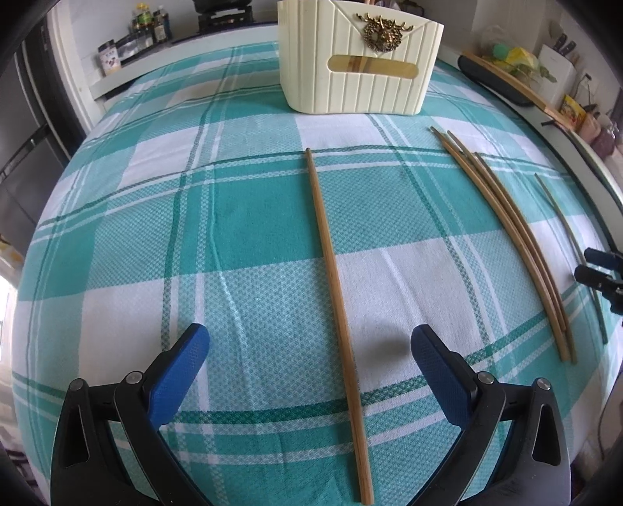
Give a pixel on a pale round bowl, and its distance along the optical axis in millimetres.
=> I can't find the pale round bowl in this picture.
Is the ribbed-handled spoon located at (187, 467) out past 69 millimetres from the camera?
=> No ribbed-handled spoon in view, so I can't say.
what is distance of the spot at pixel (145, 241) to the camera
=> Looks like 137 millimetres.
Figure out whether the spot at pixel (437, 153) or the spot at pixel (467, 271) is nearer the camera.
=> Closer: the spot at pixel (467, 271)
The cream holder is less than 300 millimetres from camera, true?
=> yep
